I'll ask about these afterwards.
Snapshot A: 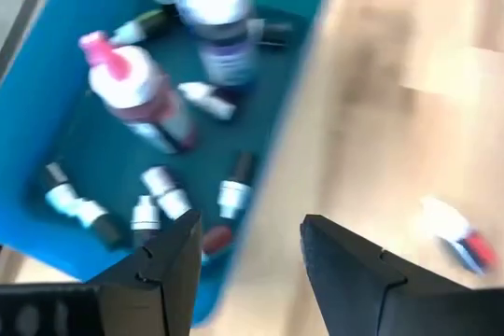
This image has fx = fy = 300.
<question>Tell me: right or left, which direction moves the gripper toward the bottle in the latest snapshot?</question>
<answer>left</answer>
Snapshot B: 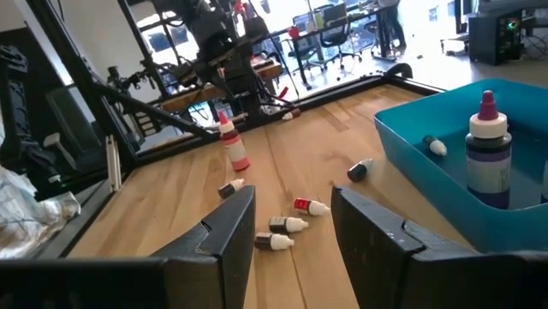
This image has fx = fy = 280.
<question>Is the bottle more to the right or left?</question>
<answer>right</answer>
